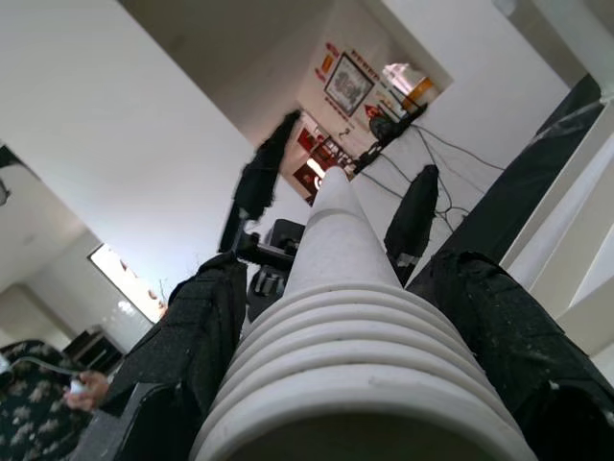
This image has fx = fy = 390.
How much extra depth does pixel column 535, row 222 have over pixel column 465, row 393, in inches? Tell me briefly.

Roughly 13.8 in.

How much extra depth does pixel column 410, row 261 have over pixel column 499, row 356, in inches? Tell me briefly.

Roughly 4.7 in.

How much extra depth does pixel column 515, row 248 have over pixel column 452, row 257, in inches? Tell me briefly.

Roughly 11.8 in.

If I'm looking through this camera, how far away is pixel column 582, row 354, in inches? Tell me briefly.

The camera is 2.5 in from pixel column 582, row 354.

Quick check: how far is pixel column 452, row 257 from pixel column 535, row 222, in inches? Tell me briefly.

14.9 in or so.

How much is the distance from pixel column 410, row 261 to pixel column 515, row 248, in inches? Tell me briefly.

It's about 10.3 in.

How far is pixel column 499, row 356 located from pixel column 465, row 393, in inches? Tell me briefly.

My estimate is 0.5 in.

